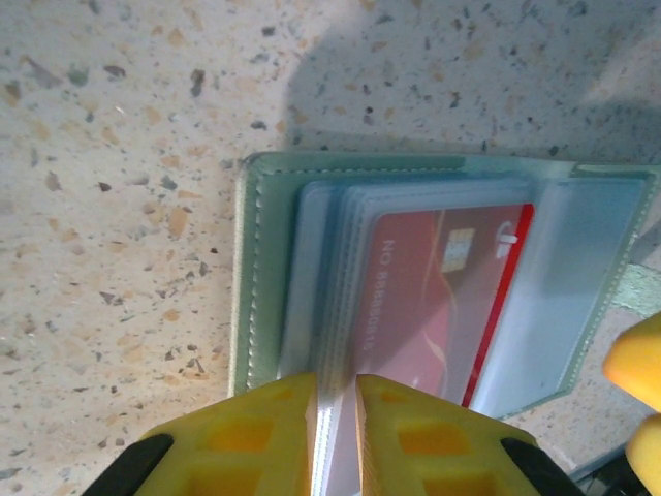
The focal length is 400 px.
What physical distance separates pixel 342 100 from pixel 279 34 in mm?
17

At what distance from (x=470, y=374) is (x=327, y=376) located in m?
0.053

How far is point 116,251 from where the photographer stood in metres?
0.071

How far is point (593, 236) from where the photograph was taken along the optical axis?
0.452 ft

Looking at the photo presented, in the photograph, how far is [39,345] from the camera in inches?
2.78

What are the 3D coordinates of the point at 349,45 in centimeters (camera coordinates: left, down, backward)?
(-0.4, -3.9, -7.7)

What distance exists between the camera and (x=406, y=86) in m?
0.086

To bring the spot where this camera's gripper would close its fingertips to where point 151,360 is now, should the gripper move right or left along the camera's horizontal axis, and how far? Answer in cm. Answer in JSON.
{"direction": "left", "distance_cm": 3.8}

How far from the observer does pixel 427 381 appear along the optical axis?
11.0cm

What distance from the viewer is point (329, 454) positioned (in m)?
0.103

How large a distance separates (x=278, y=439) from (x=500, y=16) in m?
0.100

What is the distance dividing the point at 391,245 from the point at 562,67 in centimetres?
7.3

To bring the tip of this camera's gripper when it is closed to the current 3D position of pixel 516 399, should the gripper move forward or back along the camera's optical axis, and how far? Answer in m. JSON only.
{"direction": "forward", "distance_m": 0.064}

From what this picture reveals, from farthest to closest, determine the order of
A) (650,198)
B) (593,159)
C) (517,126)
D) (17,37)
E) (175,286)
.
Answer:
(650,198)
(593,159)
(517,126)
(175,286)
(17,37)

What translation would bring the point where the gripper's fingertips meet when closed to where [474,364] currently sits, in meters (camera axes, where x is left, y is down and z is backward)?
(-0.042, 0.001, -0.028)

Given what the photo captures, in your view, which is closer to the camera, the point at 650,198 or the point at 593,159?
the point at 593,159

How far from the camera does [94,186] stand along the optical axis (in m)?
0.065

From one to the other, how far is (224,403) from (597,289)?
0.148m

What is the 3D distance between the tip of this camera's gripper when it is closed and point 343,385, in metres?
0.003

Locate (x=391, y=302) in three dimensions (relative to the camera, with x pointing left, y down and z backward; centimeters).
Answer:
(-1.4, 1.2, -9.1)

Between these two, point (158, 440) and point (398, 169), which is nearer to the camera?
point (158, 440)

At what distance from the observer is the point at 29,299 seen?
0.220ft

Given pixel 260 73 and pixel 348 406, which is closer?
pixel 260 73

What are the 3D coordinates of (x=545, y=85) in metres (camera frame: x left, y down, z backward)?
(-0.058, -0.044, -0.107)

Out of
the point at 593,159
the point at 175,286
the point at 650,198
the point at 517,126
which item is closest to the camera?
the point at 175,286

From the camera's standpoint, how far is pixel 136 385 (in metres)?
0.083
